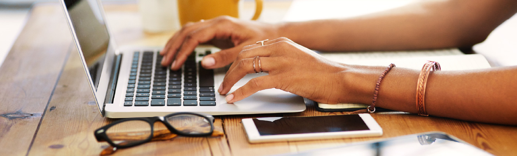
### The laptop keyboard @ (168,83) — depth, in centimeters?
66.8 centimeters.

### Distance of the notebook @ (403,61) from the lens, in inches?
27.1 inches.

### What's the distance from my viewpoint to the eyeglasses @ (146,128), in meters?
0.545 meters.

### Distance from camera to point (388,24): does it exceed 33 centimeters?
Yes.

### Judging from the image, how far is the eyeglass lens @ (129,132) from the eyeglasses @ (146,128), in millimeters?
18 millimeters.

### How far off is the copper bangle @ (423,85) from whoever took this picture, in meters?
0.572 meters.

